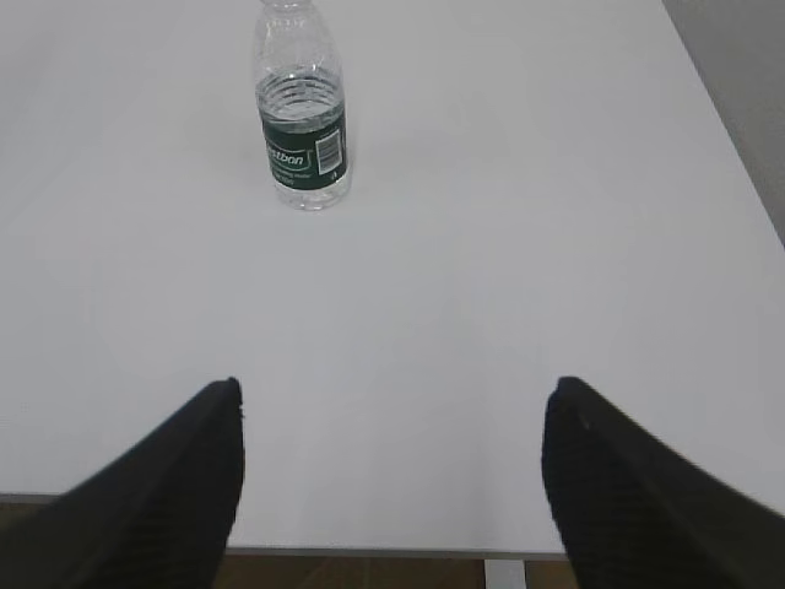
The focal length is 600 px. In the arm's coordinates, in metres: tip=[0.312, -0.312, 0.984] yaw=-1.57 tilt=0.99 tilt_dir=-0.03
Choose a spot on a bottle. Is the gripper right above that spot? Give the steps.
Bottle: at (298, 79)
Going straight down, the gripper lands at: (362, 558)
Offset right in the picture ≈ -0.044 m
Offset up in the picture ≈ 0.265 m
Picture right, in the arm's axes = (cos(yaw), sin(yaw)) = (cos(-1.57), sin(-1.57)) = (0.001, -1.000)
Picture up, in the arm's axes = (-sin(yaw), cos(yaw)) = (1.000, 0.001)
Move = offset right * picture right + offset up * picture up = -0.044 * (0.001, -1.000) + 0.265 * (1.000, 0.001) = (0.265, 0.044) m
Goal = tip + move = (0.312, -0.312) + (0.265, 0.044) = (0.577, -0.268) m
Distance to move = sqrt(0.265^2 + 0.044^2) = 0.269 m
Lined up (within 0.02 m)? 0.269 >= 0.02, so no
